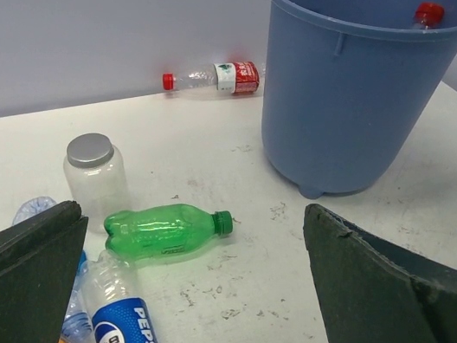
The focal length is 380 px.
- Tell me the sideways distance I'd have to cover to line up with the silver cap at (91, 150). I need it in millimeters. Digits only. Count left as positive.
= 130
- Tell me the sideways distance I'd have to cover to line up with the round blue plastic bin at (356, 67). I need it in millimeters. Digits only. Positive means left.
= -160
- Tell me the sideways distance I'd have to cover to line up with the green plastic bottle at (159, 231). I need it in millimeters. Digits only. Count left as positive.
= 51
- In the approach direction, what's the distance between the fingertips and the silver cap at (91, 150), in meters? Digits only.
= 0.210
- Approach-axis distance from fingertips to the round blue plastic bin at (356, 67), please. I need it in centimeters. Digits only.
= 24.8
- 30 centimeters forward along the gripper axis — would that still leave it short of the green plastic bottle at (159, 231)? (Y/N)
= N
